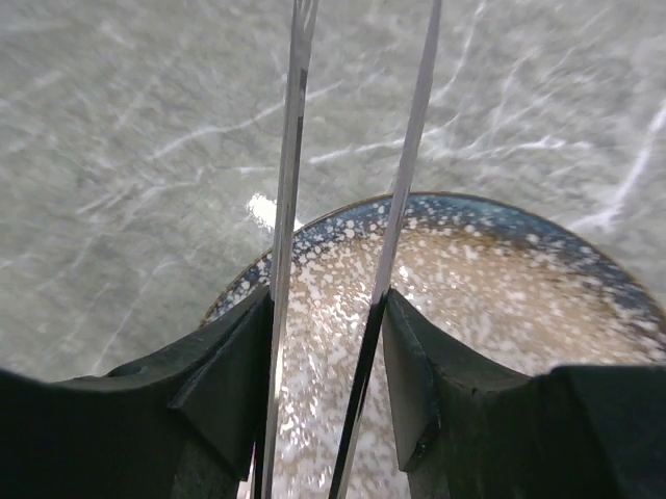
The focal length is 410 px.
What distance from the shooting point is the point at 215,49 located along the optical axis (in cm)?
27.3

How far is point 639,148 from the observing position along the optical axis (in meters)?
0.243

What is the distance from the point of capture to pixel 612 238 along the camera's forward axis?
0.765 ft

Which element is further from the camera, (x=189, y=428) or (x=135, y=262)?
(x=135, y=262)

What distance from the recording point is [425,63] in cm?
26.1

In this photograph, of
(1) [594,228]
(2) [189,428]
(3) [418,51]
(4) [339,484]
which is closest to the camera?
(2) [189,428]

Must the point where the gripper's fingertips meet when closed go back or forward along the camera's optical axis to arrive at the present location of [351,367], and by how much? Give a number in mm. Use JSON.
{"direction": "forward", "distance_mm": 68}

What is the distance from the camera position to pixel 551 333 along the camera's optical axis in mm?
215

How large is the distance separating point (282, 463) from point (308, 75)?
230 millimetres

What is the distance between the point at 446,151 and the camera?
0.817ft

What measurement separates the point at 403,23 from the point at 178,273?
0.216m

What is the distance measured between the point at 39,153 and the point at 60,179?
0.084 ft

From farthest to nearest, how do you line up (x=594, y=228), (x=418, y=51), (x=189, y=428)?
(x=418, y=51) > (x=594, y=228) > (x=189, y=428)

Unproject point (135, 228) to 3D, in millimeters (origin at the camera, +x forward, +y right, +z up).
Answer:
(250, -126, 12)

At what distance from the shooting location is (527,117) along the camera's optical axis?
0.251 metres

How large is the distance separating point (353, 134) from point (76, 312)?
7.80 inches

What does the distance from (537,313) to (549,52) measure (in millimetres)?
168

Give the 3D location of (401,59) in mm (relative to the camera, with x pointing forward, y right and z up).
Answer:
(264, 39, 121)

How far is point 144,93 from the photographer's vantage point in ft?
0.883

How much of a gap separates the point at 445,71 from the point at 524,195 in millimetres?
94

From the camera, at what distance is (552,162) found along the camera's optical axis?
0.244 m

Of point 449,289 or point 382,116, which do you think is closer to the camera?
point 449,289

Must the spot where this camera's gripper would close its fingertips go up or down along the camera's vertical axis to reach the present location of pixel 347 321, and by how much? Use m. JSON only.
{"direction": "down", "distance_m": 0.022}

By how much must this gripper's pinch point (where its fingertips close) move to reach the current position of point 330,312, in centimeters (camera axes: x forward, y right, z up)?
(7.5, 0.0, -1.7)

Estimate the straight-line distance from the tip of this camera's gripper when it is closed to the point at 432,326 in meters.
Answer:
0.054

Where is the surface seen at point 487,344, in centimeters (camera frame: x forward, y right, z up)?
(21.6, 7.8, -5.2)

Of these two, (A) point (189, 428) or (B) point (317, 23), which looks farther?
(B) point (317, 23)
